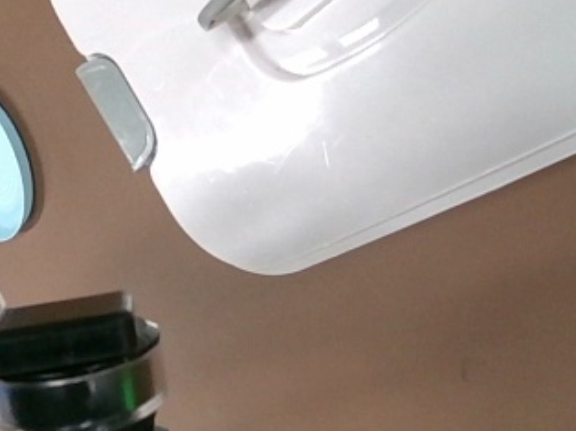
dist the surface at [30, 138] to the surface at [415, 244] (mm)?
That's roughly 417 millimeters.

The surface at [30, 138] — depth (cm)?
The camera is 70.0 centimeters from the surface at [30, 138].

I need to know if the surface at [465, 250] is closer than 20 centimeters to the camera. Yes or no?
no

